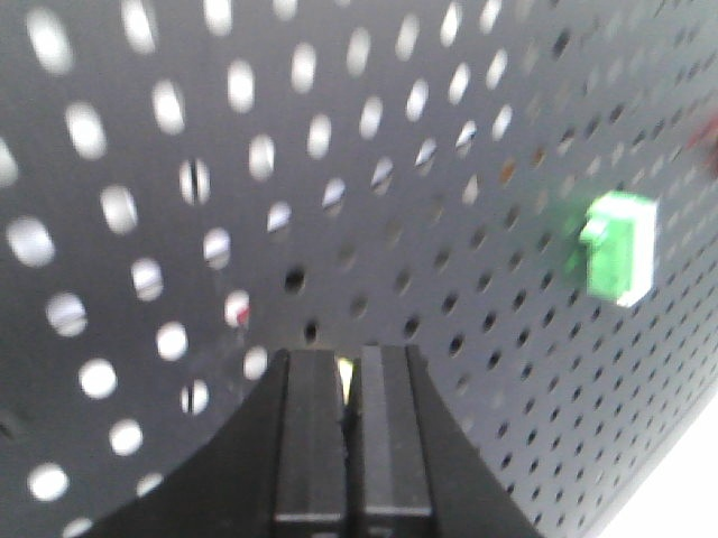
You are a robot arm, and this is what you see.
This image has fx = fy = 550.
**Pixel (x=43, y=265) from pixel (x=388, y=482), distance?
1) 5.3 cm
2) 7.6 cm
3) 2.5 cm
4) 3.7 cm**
2

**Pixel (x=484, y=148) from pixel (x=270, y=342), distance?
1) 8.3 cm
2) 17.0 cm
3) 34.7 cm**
1

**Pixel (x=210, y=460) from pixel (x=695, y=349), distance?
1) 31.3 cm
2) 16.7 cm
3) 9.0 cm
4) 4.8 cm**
1

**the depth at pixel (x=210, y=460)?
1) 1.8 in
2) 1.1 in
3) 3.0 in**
3

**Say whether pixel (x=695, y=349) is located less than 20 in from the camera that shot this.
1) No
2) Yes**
2

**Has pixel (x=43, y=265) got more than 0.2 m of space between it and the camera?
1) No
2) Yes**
1

